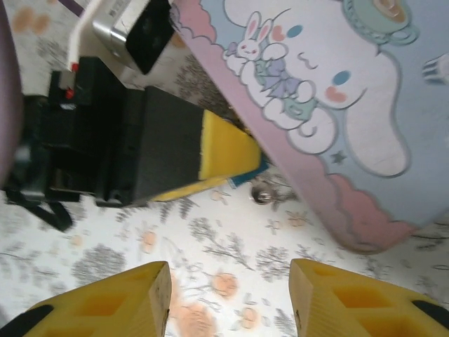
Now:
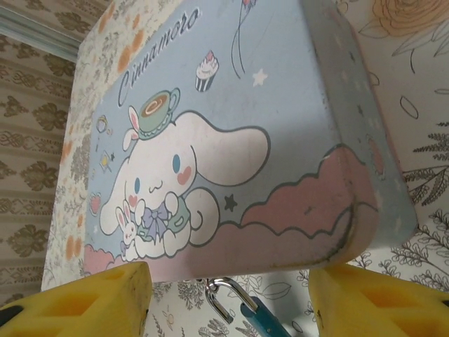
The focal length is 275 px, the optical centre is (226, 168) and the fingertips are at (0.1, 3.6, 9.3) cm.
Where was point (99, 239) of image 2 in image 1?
[215, 6]
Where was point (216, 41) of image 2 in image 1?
out of view
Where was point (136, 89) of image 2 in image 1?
out of view
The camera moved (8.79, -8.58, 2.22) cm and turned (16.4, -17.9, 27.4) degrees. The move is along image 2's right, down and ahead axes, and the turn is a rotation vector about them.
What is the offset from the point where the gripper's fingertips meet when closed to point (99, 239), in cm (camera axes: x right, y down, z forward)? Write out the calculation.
Same point in image 1: (215, 6)
Lens distortion: small
With the camera's turn undone = (215, 6) rotated by (-16.4, 17.9, -27.4) degrees = (247, 98)
Shift in x = 247 - 99 = 148 px
Pixels from centre = 247 - 226 = 21 px
Depth = (focal length * move right - pixels from centre * move ahead) / shift = (275 * 8.79 - 21 * 2.22) / 148 = (2417.25 - 46.62) / 148 = 2370.63 / 148 = 16.0 cm
Right of the camera = (x - centre x) * depth / focal length = (99 - 226) * 16.0 / 275 = -7.4 cm
Down from the camera = (y - centre y) * depth / focal length = (239 - 168) * 16.0 / 275 = 4.1 cm
Offset = (right, down, depth) - fingertips = (-7.4, 4.1, 16.0) - (0.1, 3.6, 9.3) = (-7.5, 0.5, 6.7) cm
Between the fingers? no
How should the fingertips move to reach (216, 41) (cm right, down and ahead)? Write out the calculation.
Same point in image 1: out of view, so can't triangulate
Estimated depth ≈ 10.8 cm
Right of the camera = (x - centre x) * depth / focal length = (216 - 226) * 10.8 / 275 = -0.4 cm
Down from the camera = (y - centre y) * depth / focal length = (41 - 168) * 10.8 / 275 = -5.0 cm
Offset = (right, down, depth) - fingertips = (-0.4, -5.0, 10.8) - (0.1, 3.6, 9.3) = (-0.5, -8.6, 1.5) cm
Between the fingers? no
